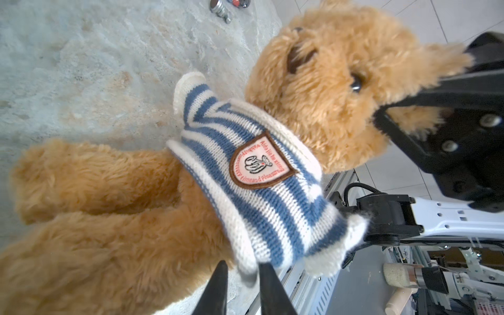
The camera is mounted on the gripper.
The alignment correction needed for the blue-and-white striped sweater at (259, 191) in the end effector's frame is 0.4 in right and 1.5 in up.
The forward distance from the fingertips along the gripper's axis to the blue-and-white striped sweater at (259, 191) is 0.5 in.
